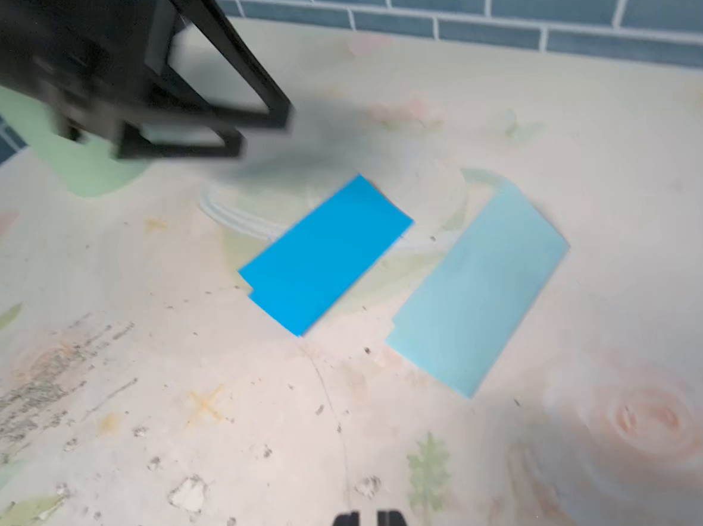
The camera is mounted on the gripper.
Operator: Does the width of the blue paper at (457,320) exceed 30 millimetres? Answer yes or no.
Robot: yes
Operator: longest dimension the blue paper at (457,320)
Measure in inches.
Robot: about 4.8 inches
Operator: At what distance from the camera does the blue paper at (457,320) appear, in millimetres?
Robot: about 240 millimetres
